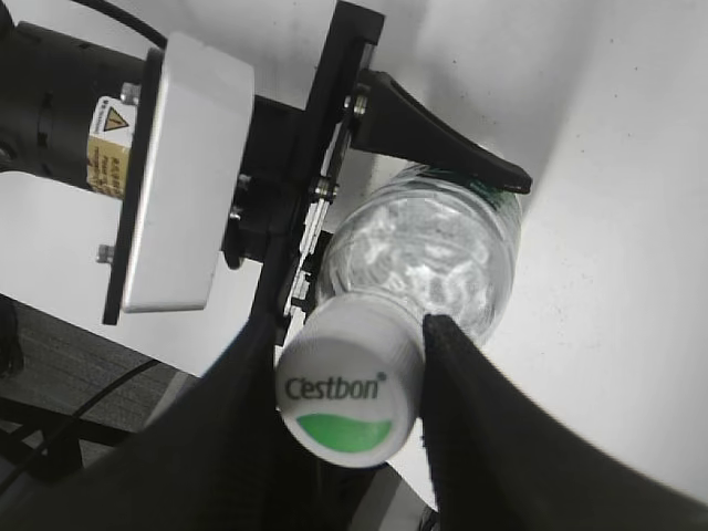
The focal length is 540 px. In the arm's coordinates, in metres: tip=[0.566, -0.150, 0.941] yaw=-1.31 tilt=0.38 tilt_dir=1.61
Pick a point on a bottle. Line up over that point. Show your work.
Bottle: at (425, 259)
Spot straight below the gripper: (351, 359)
Error right in the image ≈ 0.006 m
Error up in the image ≈ 0.008 m
Image right, in the arm's axes = (cos(yaw), sin(yaw)) = (cos(-1.31), sin(-1.31)) = (0.258, -0.966)
Image up, in the arm's axes = (-sin(yaw), cos(yaw)) = (0.966, 0.258)
Move = error right × image right + error up × image up = 0.006 × (0.258, -0.966) + 0.008 × (0.966, 0.258) = (0.009, -0.004) m
Goal = tip + move = (0.566, -0.150) + (0.009, -0.004) = (0.575, -0.154) m
Distance to move = √(0.009² + (-0.004)²) = 0.010 m
Already lined up (within 0.02 m)? 0.010 < 0.02, so yes
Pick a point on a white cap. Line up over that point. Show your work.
White cap: at (350, 395)
Spot straight below the gripper: (351, 359)
Error right in the image ≈ 0.005 m
Error up in the image ≈ 0.000 m
Image right, in the arm's axes = (cos(yaw), sin(yaw)) = (cos(-1.31), sin(-1.31)) = (0.258, -0.966)
Image up, in the arm's axes = (-sin(yaw), cos(yaw)) = (0.966, 0.258)
Move = error right × image right + error up × image up = 0.005 × (0.258, -0.966) + 0.000 × (0.966, 0.258) = (0.001, -0.005) m
Goal = tip + move = (0.566, -0.150) + (0.001, -0.005) = (0.567, -0.155) m
Distance to move = √(0.001² + (-0.005)²) = 0.005 m
Already lined up (within 0.02 m)? 0.005 < 0.02, so yes
